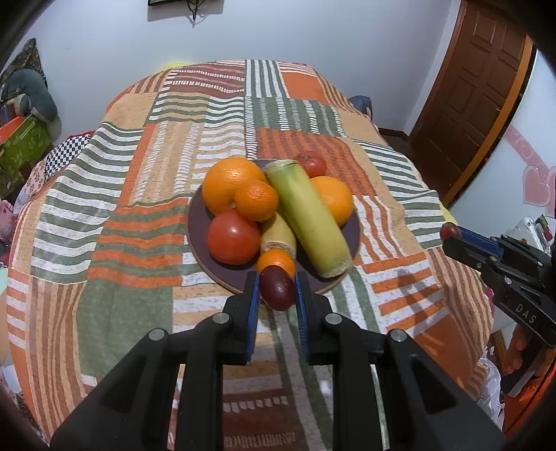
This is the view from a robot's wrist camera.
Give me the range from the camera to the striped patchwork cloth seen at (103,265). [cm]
16.5 cm.
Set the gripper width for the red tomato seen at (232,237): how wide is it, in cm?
4.8 cm.
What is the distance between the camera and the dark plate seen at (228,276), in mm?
184 mm.
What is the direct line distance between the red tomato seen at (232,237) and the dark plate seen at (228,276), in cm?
3.7 cm.
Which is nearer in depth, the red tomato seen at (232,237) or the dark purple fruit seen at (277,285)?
The dark purple fruit.
